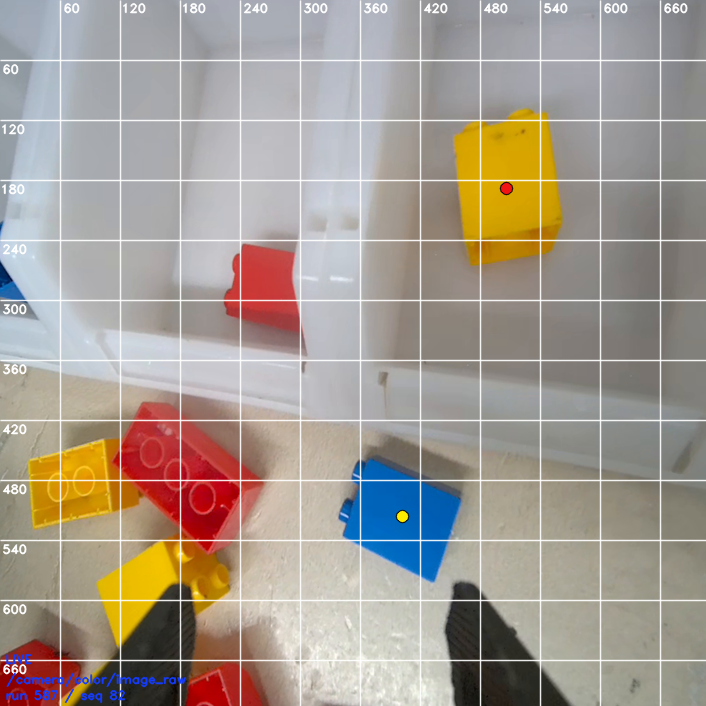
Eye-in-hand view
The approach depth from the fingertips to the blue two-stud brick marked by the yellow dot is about 0.075 m.
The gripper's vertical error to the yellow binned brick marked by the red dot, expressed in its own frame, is 0.061 m up.
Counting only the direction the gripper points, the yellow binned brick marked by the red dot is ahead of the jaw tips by 0.107 m.
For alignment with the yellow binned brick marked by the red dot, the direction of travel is right.
